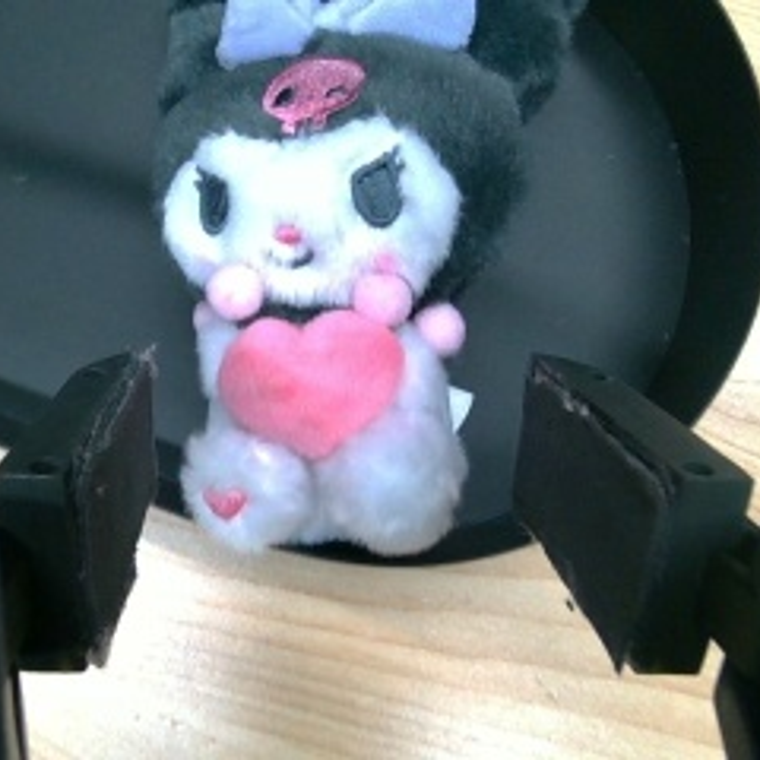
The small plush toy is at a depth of 12.1 centimeters.
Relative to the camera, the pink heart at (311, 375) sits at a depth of 11.3 centimeters.
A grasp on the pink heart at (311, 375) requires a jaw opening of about 2.7 centimeters.
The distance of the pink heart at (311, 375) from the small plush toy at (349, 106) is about 4.8 centimeters.
